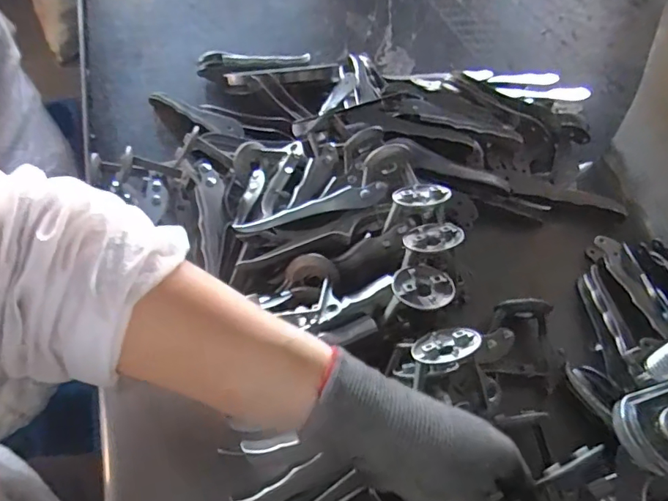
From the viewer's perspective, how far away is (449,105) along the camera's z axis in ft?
1.68

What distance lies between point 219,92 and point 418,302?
1.232 ft

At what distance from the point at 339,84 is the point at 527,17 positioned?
1.028ft

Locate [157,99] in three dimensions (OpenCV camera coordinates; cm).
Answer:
(-19.9, -17.0, 53.7)

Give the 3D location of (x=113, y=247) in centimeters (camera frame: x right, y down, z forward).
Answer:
(-11.0, -0.1, 23.7)

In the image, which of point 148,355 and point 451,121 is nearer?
point 148,355

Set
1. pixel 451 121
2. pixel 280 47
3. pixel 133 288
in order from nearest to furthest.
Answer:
pixel 133 288, pixel 451 121, pixel 280 47

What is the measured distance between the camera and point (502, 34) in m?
0.67

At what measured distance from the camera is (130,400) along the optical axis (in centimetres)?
36.1

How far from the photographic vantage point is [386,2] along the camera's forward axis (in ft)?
2.34

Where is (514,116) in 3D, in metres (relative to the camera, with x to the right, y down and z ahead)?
(0.183, -0.136, 0.506)

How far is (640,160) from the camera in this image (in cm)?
47.3

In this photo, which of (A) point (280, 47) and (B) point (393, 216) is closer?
(B) point (393, 216)

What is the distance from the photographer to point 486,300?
17.01 inches

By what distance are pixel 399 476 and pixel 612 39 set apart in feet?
2.23

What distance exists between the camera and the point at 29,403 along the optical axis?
950 mm

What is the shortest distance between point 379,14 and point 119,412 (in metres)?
0.61

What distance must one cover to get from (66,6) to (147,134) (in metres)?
1.78

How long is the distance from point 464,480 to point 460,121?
36.6cm

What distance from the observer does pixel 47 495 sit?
364 mm

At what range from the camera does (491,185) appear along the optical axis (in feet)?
1.57

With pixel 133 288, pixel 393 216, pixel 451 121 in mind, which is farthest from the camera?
pixel 451 121

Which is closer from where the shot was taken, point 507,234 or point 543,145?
point 507,234
